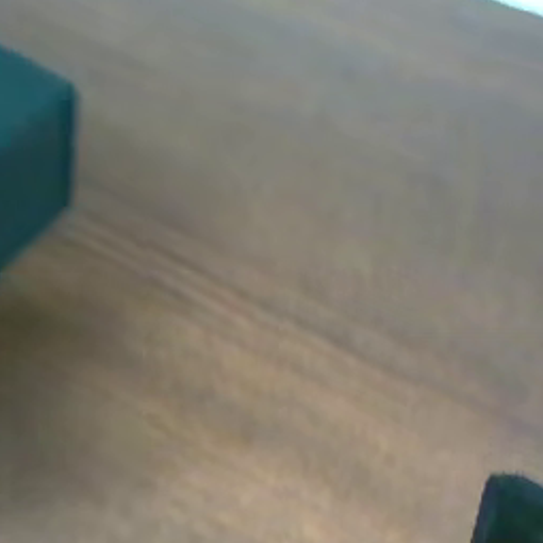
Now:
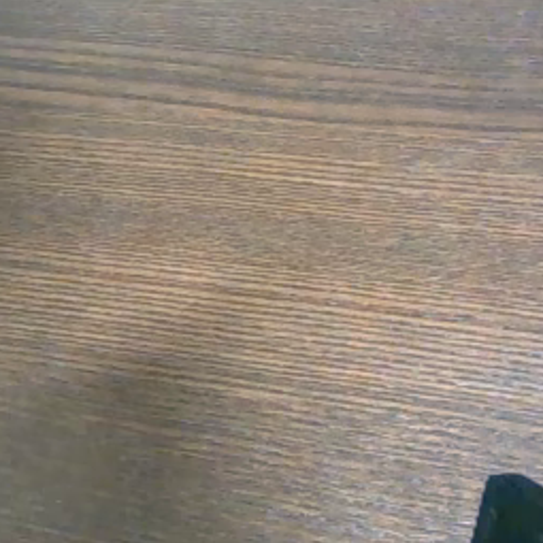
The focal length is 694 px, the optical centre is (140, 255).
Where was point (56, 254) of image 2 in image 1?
[172, 420]
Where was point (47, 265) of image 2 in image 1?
[164, 426]
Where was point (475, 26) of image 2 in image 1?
[517, 359]
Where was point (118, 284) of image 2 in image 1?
[210, 460]
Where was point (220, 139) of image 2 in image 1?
[310, 377]
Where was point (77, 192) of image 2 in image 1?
[199, 379]
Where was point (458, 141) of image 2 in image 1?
[479, 444]
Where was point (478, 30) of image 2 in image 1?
[517, 363]
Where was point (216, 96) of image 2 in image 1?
[315, 342]
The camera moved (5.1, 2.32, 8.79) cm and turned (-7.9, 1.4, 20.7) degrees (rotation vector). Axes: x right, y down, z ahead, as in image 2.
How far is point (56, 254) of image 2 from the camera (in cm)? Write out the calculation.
Match in image 1: (172, 420)
Lens distortion: small
With the camera's turn undone = (172, 420) rotated by (7.9, -1.4, -20.7) degrees = (193, 305)
Parallax in x = 193 - 56 = 137 px
Pixels from centre = 193 - 140 = 53 px
Depth = (focal length * move right - pixels from centre * move ahead) / parallax = (694 * 5.1 - 53 * 8.79) / 137 = (3539.4 - 465.87) / 137 = 3073.53 / 137 = 22.4 cm
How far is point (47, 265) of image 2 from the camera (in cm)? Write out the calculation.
Match in image 1: (164, 426)
Lens distortion: small
With the camera's turn undone = (164, 426) rotated by (7.9, -1.4, -20.7) degrees = (188, 313)
Parallax in x = 188 - 47 = 141 px
Pixels from centre = 188 - 140 = 48 px
Depth = (focal length * move right - pixels from centre * move ahead) / parallax = (694 * 5.1 - 48 * 8.79) / 141 = (3539.4 - 421.92) / 141 = 3117.48 / 141 = 22.1 cm
